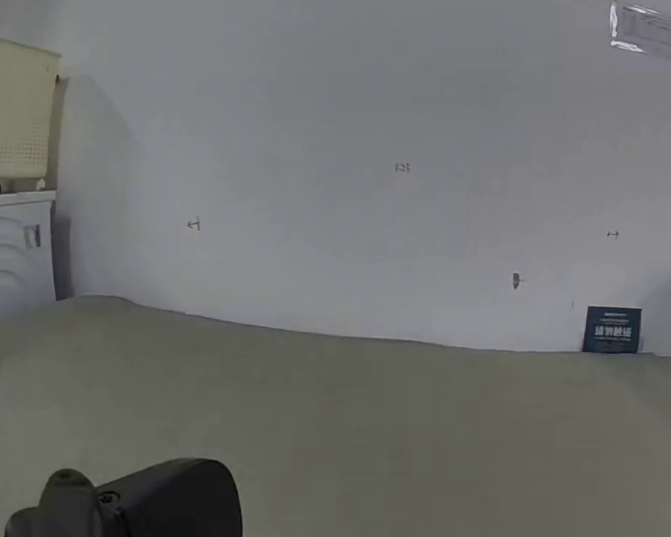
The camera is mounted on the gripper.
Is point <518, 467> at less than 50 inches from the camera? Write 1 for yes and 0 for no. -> 1
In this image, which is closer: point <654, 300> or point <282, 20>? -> point <654, 300>
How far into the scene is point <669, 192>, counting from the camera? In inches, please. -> 35.3
